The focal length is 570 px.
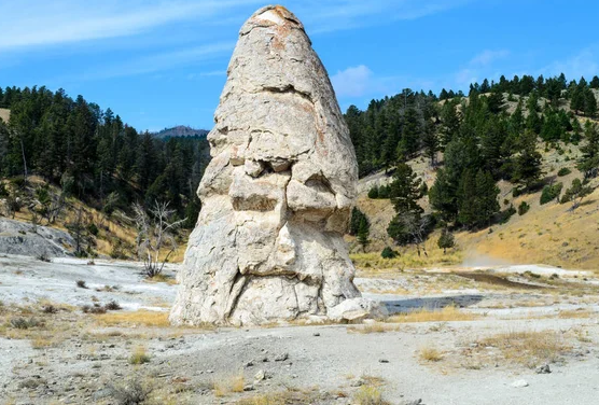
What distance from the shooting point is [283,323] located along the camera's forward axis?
16.5m

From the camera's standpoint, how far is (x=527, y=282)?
134 feet

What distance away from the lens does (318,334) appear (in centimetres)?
1352

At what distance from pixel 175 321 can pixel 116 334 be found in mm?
2429

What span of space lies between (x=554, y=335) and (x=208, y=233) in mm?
10703

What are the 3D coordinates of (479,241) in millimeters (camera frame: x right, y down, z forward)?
(22349, 4871, 71324)

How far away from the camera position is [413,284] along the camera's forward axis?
34177 mm

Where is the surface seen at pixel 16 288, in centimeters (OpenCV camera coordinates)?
(-1182, 358, 2376)

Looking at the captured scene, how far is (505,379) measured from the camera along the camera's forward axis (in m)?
8.68

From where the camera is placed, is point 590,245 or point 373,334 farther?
point 590,245

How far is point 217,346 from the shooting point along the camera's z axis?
41.9ft

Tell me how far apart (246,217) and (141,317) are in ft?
17.1

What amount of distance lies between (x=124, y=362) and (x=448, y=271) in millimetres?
40807

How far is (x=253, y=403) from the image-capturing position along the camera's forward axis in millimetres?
7799

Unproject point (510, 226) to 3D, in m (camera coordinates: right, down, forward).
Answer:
(25.88, 2.98, 70.82)

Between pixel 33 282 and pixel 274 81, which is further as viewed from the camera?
pixel 33 282

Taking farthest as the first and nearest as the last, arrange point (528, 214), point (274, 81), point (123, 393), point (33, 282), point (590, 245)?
point (528, 214) > point (590, 245) > point (33, 282) > point (274, 81) > point (123, 393)

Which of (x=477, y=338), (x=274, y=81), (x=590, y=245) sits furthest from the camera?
(x=590, y=245)

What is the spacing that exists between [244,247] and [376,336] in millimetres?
5820

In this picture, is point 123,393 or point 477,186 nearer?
point 123,393

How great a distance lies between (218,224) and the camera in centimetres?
1858

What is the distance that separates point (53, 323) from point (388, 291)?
18.4m

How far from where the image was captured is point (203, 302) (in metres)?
17.5
